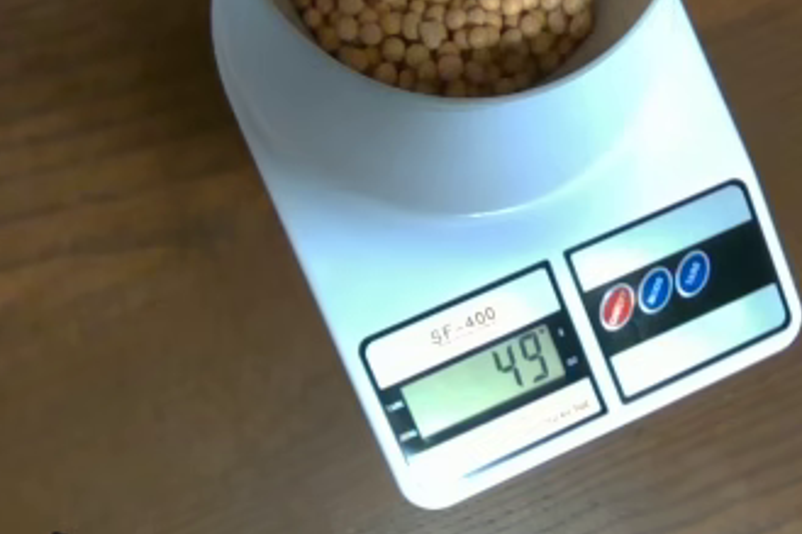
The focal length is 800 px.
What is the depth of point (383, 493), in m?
0.27
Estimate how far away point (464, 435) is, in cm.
25.8
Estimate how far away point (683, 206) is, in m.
0.27
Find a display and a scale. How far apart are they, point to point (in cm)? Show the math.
Display: pixel (513, 366), depth ~ 26.0 cm
Scale: pixel (552, 281), depth ~ 26.0 cm
Difference across the image ~ 3.1 cm
Depth difference = 26.0 - 26.0 = 0.0 cm
Total distance = sqrt(difference across the image**2 + depth difference**2) = sqrt(3.1**2 + 0.0**2) = 3.1 cm
